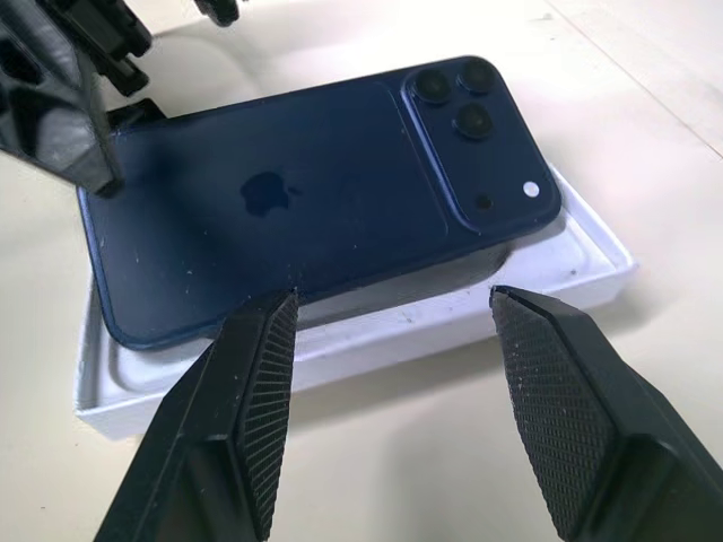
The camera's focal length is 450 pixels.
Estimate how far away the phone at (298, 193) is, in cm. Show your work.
Physical size: about 16.0 cm
Edges: (89, 252), (528, 130)
Size in pixels = sqrt((528 - 89)^2 + (252 - 130)^2) = 456 px
Distance = focal length * physical size / size in pixels = 450 * 16.0 / 456 = 15.8 cm
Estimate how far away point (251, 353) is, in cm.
6.9
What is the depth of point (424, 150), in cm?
16.2
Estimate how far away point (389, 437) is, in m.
0.14
